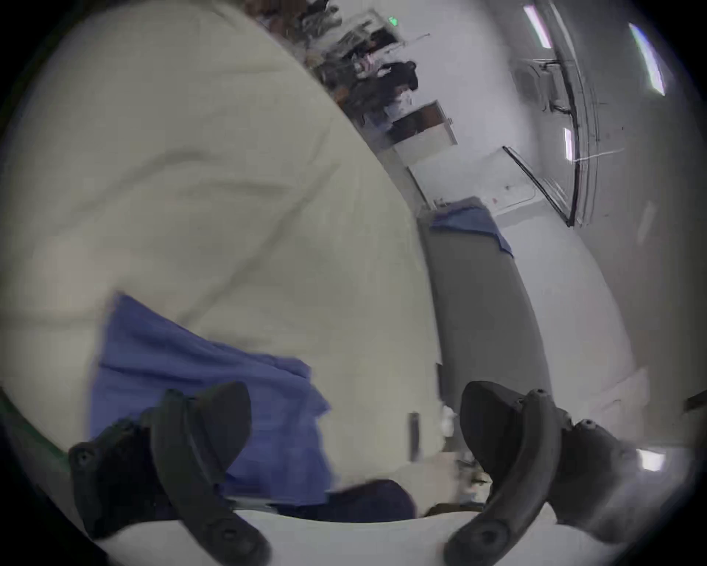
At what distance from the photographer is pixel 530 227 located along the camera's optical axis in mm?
5751

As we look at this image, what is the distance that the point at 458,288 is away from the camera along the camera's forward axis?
1030 millimetres

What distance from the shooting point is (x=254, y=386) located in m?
0.221

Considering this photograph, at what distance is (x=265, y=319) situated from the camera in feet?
0.911

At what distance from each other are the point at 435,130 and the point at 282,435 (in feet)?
25.279

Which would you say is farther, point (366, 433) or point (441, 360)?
point (441, 360)

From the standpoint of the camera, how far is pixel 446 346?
93.1cm

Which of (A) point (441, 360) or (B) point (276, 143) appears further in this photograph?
(A) point (441, 360)

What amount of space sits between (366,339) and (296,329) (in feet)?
0.663

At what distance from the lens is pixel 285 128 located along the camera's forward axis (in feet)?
1.438

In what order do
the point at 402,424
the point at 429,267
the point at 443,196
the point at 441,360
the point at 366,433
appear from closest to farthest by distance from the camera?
the point at 366,433 → the point at 402,424 → the point at 441,360 → the point at 429,267 → the point at 443,196

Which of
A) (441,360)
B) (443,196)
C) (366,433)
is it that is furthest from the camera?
(443,196)

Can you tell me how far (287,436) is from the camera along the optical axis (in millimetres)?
226

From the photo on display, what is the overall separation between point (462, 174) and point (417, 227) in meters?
7.037

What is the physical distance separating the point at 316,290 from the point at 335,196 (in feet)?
0.996

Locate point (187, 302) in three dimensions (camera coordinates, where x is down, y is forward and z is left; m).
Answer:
(0.022, 0.192, 0.192)

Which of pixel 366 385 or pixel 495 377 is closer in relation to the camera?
pixel 366 385

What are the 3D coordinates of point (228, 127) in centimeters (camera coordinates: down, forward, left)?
(-30.0, 28.2, 24.1)

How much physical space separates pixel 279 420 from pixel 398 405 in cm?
37.6

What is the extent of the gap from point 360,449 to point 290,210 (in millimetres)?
496

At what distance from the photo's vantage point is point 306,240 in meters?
0.400

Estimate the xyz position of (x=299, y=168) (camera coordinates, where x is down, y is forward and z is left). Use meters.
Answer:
(-0.274, 0.443, 0.131)

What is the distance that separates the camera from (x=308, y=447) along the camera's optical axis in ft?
0.789
